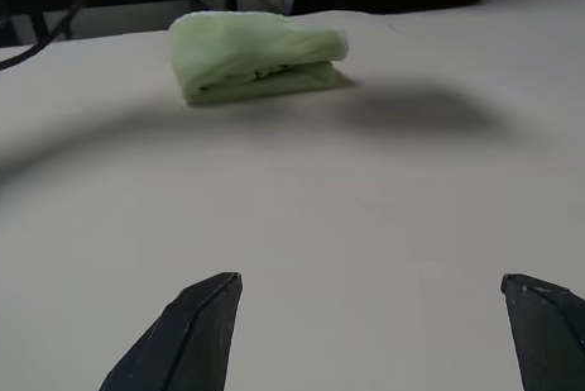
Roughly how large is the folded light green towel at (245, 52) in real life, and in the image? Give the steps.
Real span ≈ 18.4 cm
Edges: (171, 62), (347, 40)
Apparent span = √((347 − 171)² + (62 − 40)²) = 177 px
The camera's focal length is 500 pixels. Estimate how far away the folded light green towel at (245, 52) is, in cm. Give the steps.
Depth = focal length × real span ÷ apparent span = 500 × 18.4 ÷ 177 = 52.0 cm
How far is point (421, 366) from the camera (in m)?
0.236
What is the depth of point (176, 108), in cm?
44.9
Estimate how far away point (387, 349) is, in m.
0.241
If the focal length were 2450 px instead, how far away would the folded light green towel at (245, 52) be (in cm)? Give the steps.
Depth = focal length × real span ÷ apparent span = 2450 × 18.4 ÷ 177 = 254.7 cm
